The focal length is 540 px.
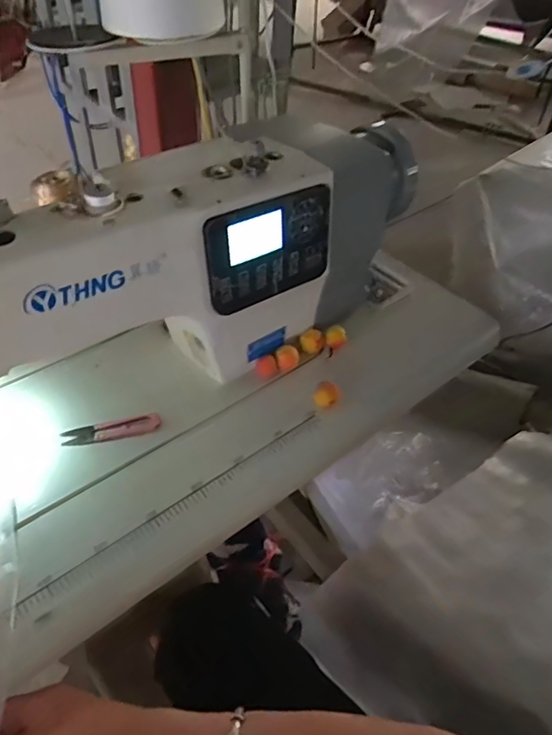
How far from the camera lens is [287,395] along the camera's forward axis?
689 millimetres

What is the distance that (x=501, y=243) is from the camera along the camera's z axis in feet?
5.196

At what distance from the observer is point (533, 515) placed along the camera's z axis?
822mm

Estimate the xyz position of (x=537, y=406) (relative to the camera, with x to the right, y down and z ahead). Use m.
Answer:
(0.526, 0.079, 1.086)

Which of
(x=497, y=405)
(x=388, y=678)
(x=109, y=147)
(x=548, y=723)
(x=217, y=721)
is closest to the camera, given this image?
(x=217, y=721)

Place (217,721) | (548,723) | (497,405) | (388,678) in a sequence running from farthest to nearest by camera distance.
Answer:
(497,405)
(388,678)
(548,723)
(217,721)

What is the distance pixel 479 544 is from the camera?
800 mm

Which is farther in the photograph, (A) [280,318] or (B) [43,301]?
(A) [280,318]

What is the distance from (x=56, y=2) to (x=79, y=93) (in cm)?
25.8

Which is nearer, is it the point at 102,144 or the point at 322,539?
the point at 322,539

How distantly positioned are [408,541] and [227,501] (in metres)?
0.314

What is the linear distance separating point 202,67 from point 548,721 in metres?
1.137

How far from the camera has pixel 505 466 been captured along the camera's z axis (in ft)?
3.017

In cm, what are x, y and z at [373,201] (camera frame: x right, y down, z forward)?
(11.1, -19.0, 62.0)

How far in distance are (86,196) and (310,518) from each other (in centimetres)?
93.0

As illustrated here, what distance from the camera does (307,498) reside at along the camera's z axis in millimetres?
1218

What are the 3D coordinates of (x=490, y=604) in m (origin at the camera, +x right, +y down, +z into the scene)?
(0.287, 0.317, 0.722)

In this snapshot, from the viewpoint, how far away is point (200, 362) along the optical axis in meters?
0.634

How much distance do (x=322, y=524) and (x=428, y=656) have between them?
49.9 cm

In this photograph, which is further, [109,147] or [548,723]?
[109,147]

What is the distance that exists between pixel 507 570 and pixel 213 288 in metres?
0.573

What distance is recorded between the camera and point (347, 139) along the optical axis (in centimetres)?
61.3

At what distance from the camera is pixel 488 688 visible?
26.58 inches
